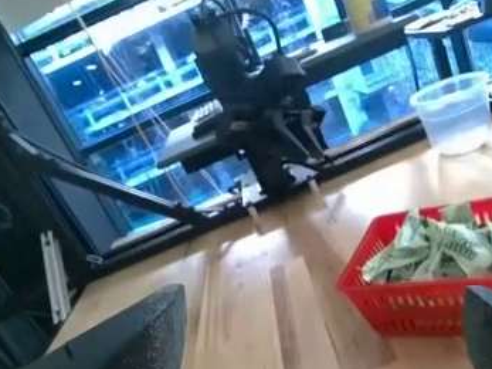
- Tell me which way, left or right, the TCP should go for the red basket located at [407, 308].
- right
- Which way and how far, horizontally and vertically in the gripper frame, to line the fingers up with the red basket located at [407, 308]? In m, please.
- 0.079 m right; 0.122 m down
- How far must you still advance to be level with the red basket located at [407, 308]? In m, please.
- 0.201 m
